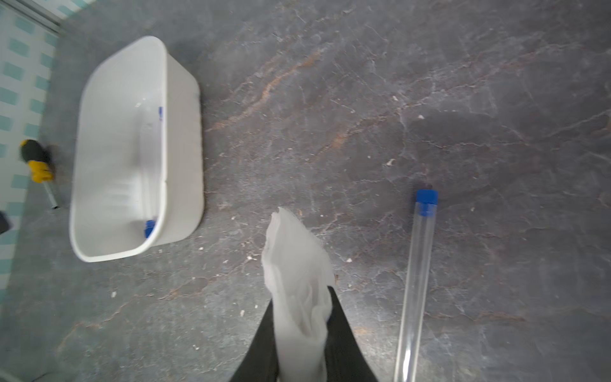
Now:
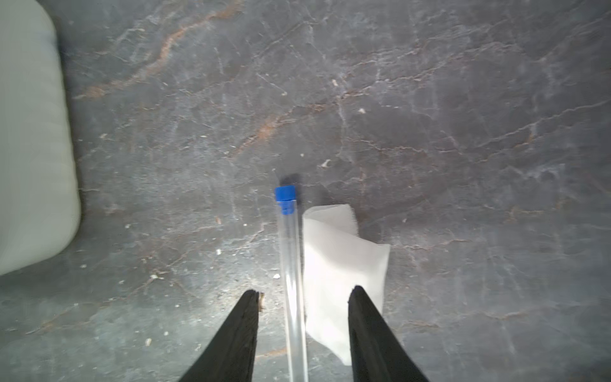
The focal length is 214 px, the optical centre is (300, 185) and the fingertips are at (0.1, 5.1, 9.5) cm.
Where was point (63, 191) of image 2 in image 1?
[195, 192]
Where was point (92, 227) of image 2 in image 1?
[209, 219]
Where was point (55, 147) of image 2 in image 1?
[194, 162]
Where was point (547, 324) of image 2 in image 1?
out of view
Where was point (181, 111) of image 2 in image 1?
[274, 132]
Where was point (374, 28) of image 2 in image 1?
[427, 53]
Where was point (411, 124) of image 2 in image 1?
[471, 123]
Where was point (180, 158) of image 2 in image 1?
[273, 166]
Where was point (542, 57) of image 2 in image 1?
[607, 49]
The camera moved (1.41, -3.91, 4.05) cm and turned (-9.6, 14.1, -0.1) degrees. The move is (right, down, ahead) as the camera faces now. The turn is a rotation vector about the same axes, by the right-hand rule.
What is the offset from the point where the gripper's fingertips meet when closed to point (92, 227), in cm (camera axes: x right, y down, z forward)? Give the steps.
In image 1: (209, 219)
Lens distortion: small
With the camera's turn undone = (209, 219) rotated by (9.6, -14.1, 0.1) degrees = (140, 185)
Parallax in x = 140 - 92 = 48 px
Pixels from centre = 140 - 300 = -160 px
Depth = (focal length × move right - pixels from centre × move ahead) / parallax = (214 × 1.41 - (-160) × 4.05) / 48 = (301.74 - (-648)) / 48 = 949.74 / 48 = 19.8 cm
Right of the camera ≈ -19.3 cm
Down from the camera ≈ 3.7 cm
Offset = (right, down, depth) - fingertips = (-19.3, 3.7, 19.8) - (0.1, 5.1, 9.5) = (-19.4, -1.4, 10.3) cm
If I closed now, would that point be between the fingertips? no
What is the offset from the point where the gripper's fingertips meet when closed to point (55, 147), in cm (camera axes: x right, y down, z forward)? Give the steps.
In image 1: (194, 162)
Lens distortion: small
With the camera's turn undone = (194, 162) rotated by (9.6, -14.1, 0.1) degrees = (112, 116)
Parallax in x = 112 - 55 = 57 px
Pixels from centre = 112 - 300 = -188 px
Depth = (focal length × move right - pixels from centre × move ahead) / parallax = (214 × 1.41 - (-188) × 4.05) / 57 = (301.74 - (-761.4)) / 57 = 1063.14 / 57 = 18.7 cm
Right of the camera ≈ -21.5 cm
Down from the camera ≈ -3.0 cm
Offset = (right, down, depth) - fingertips = (-21.5, -3.0, 18.7) - (0.1, 5.1, 9.5) = (-21.6, -8.1, 9.2) cm
If I closed now, would that point be between the fingertips? no
